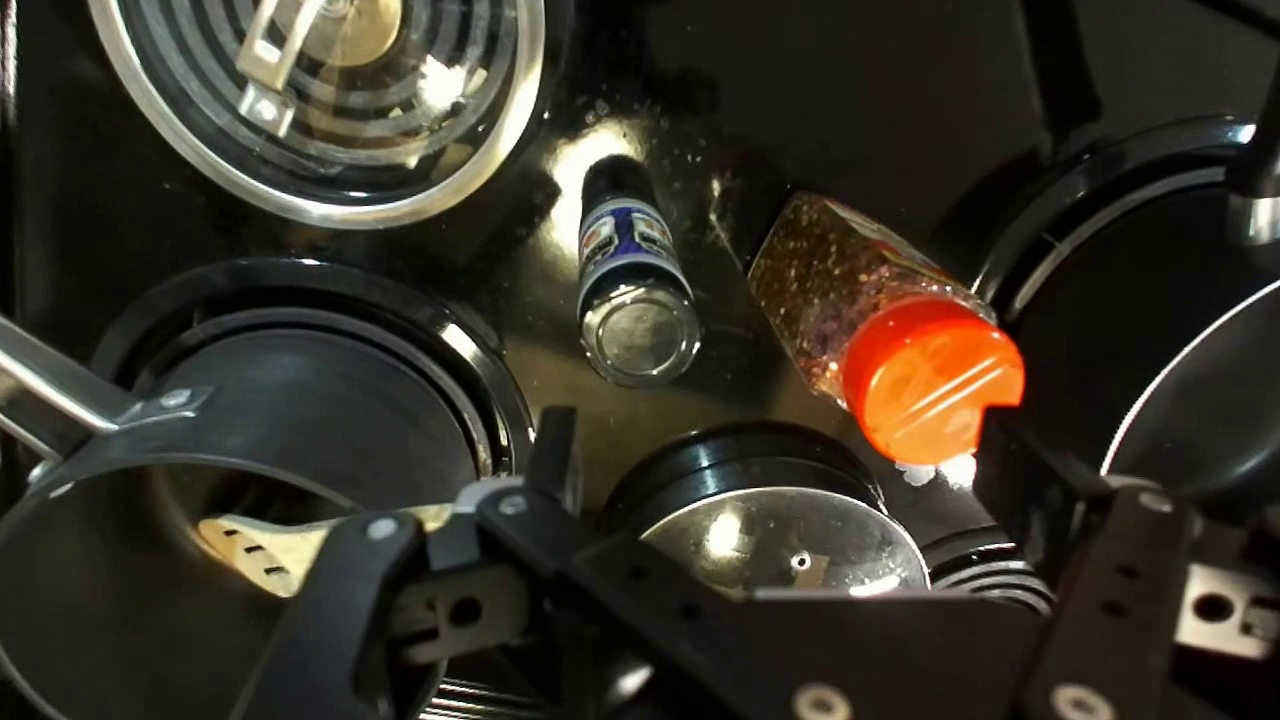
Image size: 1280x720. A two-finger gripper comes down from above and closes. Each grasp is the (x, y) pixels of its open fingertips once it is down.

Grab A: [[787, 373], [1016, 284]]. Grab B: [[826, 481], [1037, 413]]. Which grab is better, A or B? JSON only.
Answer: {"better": "A", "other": "misses"}

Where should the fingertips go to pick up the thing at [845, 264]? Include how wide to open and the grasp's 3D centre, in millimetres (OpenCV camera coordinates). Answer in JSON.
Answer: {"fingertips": [[846, 432], [951, 259]], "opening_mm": 74, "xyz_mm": [90, -4, 263]}

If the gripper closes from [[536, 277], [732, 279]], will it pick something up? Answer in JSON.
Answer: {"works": true}

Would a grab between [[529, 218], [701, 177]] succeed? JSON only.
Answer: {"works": false, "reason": "misses"}

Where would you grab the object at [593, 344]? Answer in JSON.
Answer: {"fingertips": [[554, 319], [716, 289]]}

